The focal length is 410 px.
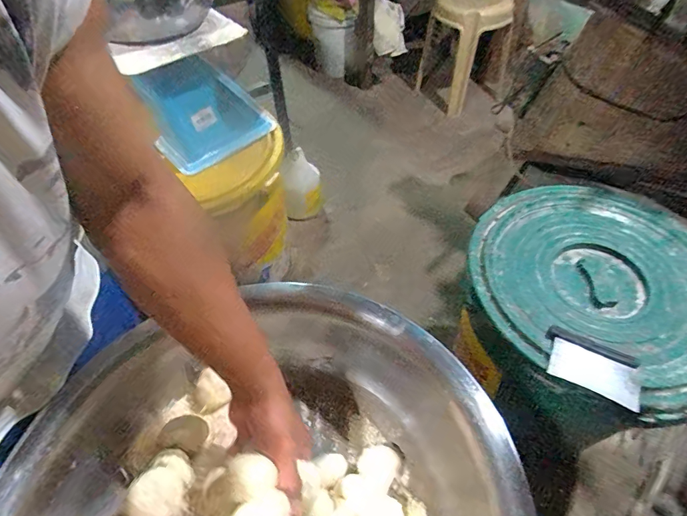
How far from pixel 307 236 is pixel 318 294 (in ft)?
3.605

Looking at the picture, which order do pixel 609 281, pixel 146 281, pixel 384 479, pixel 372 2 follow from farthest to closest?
1. pixel 372 2
2. pixel 609 281
3. pixel 384 479
4. pixel 146 281

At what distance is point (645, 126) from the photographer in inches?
35.76

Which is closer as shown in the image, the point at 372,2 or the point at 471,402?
the point at 471,402

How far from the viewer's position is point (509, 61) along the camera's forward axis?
5.825ft

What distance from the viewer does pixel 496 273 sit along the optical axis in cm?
72.8

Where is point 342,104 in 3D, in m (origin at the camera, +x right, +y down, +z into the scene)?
(-0.004, -0.782, 2.096)

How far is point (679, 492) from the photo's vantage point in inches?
34.85

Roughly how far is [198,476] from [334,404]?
19.3 cm

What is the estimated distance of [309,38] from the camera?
2.271 m

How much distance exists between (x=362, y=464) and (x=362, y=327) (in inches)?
6.56

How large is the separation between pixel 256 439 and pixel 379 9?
1.954 metres

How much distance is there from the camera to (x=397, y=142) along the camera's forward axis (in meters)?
2.051

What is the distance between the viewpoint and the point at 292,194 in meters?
1.440

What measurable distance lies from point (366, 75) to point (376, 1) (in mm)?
414

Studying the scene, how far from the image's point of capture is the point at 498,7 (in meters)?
1.561

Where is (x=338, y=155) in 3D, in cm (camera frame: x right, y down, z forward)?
(-2.8, -52.5, 210.8)

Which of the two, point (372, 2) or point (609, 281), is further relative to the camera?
point (372, 2)

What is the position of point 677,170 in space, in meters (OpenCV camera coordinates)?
(0.751, -0.197, 0.915)

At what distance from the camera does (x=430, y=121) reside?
6.737 ft

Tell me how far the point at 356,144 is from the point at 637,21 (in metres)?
1.408

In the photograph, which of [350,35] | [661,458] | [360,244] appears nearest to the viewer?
[661,458]

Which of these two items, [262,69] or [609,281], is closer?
[609,281]
